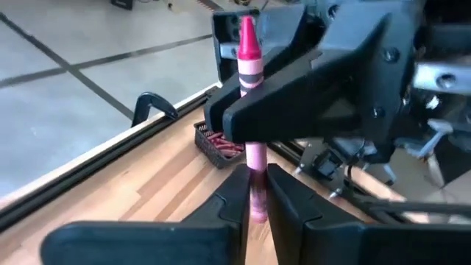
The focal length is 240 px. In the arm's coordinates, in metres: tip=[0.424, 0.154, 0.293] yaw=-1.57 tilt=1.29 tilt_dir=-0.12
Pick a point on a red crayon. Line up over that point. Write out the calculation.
Red crayon: pixel (249, 55)
Going straight down, the gripper lands at: (259, 176)
Offset right in the picture ≈ -0.027 m
Offset up in the picture ≈ 0.005 m
Picture right, in the arm's axes = (cos(yaw), sin(yaw)) = (cos(-1.57), sin(-1.57)) = (0.001, -1.000)
Picture up, in the arm's axes = (-sin(yaw), cos(yaw)) = (1.000, 0.001)
Move = offset right · picture right + offset up · picture up = -0.027 · (0.001, -1.000) + 0.005 · (1.000, 0.001) = (0.005, 0.027) m
Goal = tip + move = (0.424, 0.154) + (0.005, 0.027) = (0.429, 0.181) m
Distance to move = √(0.005² + 0.027²) = 0.027 m
Lined up before the move (within 0.02 m)? 0.027 ≥ 0.02, so no
